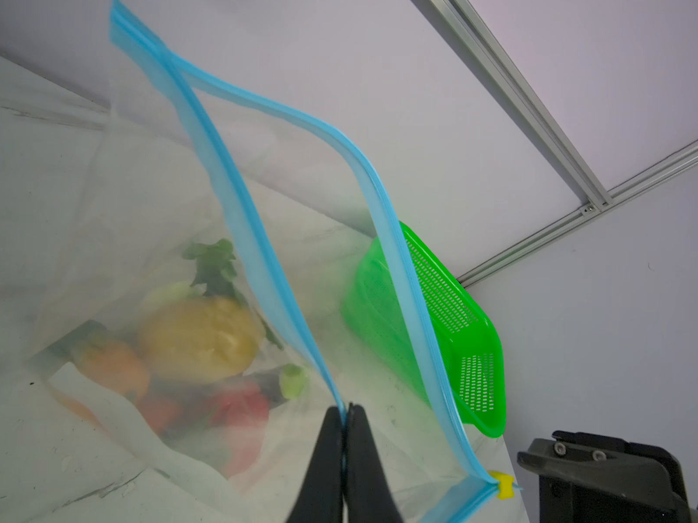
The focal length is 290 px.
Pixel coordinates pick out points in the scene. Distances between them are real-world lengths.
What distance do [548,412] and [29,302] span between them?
0.91m

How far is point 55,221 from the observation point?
328mm

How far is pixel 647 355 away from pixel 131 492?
0.84 m

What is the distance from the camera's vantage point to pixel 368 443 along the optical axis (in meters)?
0.08

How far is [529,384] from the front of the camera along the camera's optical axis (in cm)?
72.5

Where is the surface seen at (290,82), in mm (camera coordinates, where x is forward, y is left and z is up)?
(453, 91, 260)

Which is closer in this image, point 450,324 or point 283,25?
point 283,25

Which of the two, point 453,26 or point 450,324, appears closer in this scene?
point 453,26

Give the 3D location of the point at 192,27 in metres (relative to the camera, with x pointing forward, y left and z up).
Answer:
(0.392, 0.211, 0.295)

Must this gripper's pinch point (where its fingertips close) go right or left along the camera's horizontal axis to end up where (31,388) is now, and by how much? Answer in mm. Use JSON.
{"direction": "left", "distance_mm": 280}

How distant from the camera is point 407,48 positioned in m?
0.43

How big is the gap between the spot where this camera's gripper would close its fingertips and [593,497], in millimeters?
198

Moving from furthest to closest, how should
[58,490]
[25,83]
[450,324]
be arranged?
[450,324] → [25,83] → [58,490]

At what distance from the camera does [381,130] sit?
528mm

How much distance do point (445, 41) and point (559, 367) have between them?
26.93 inches

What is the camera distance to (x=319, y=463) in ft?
0.23

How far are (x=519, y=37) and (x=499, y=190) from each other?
0.30m

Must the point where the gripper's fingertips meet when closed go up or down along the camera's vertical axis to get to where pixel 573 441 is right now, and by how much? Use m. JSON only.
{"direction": "down", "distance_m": 0.069}

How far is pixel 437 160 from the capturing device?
1.922 feet

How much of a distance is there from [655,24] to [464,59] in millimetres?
268

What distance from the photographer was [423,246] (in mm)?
637

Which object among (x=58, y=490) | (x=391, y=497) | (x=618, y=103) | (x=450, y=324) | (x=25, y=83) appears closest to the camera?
(x=391, y=497)

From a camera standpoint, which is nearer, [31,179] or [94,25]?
[31,179]

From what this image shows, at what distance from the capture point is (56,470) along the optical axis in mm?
248

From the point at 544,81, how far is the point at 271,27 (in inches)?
16.79

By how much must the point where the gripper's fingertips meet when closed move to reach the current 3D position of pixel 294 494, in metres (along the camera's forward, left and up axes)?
(0.203, 0.053, -0.168)

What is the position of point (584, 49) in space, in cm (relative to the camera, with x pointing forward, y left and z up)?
(44.1, -35.4, 29.7)
